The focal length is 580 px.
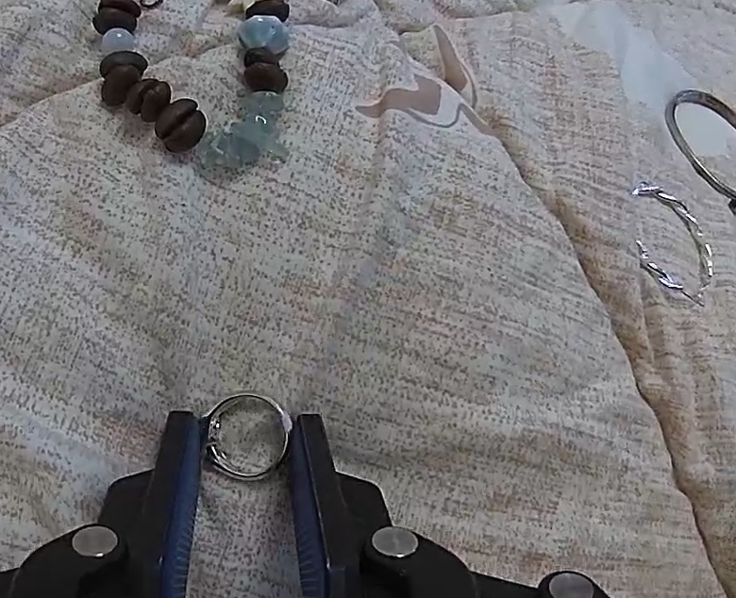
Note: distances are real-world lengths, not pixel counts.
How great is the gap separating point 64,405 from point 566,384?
108 millimetres

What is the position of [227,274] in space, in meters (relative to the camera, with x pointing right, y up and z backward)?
(-0.028, 0.005, -0.113)

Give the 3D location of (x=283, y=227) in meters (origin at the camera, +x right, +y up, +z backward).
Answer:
(-0.017, 0.015, -0.119)

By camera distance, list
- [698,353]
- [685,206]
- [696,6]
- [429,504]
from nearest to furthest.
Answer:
[429,504], [698,353], [685,206], [696,6]

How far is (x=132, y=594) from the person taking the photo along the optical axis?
0.067 metres

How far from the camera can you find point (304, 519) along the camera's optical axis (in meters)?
0.090

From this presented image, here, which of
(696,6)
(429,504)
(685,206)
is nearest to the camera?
(429,504)

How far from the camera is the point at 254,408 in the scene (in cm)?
10.8

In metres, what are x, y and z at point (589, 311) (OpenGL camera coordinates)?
(0.056, -0.003, -0.139)

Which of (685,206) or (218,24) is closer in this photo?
(218,24)

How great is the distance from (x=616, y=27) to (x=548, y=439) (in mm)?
173

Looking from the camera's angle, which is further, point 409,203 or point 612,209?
point 612,209

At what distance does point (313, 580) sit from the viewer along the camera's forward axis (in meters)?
0.079

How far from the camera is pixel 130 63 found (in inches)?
4.45

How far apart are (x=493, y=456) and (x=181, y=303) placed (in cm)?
7.2

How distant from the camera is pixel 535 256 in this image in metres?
0.138

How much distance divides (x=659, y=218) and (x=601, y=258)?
0.036 meters

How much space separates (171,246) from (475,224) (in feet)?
0.226

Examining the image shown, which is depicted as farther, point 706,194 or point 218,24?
point 706,194

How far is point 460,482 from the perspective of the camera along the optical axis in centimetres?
11.7

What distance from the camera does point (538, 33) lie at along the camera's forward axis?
0.590 feet

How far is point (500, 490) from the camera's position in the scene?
4.70 inches
